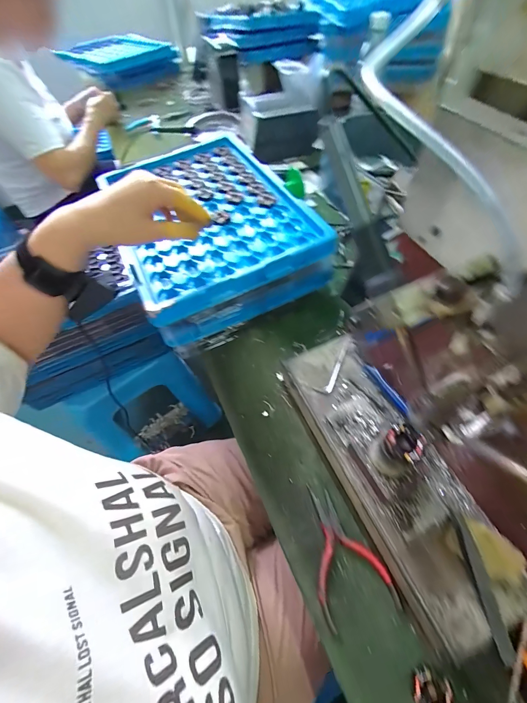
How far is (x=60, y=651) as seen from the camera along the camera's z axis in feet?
0.527

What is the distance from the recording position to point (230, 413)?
1.297 ft

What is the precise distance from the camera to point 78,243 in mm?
328

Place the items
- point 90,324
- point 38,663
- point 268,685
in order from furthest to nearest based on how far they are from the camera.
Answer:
1. point 90,324
2. point 268,685
3. point 38,663

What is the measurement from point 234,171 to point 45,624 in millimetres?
595

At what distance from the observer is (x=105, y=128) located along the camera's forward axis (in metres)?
0.896

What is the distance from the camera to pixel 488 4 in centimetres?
14.6

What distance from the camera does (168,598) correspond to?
0.227 metres

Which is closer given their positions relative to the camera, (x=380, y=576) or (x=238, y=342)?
(x=380, y=576)

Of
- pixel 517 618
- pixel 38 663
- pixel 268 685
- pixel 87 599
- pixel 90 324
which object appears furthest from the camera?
pixel 90 324

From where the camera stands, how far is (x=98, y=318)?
614 millimetres

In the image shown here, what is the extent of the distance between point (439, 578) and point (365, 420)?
0.140 meters

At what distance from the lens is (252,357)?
433 millimetres

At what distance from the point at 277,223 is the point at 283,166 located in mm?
357

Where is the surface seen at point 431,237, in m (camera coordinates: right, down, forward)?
(0.092, -0.062, 0.162)

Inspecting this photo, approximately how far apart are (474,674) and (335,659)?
0.384ft

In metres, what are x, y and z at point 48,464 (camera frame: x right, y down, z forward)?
(-0.166, 0.088, 0.229)

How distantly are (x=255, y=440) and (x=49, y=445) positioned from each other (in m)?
0.215

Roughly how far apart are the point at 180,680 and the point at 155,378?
696 mm

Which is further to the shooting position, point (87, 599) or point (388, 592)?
point (388, 592)

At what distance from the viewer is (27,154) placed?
77.0 centimetres

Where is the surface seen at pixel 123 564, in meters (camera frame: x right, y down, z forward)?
(-0.102, 0.155, 0.216)

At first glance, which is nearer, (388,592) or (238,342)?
(388,592)
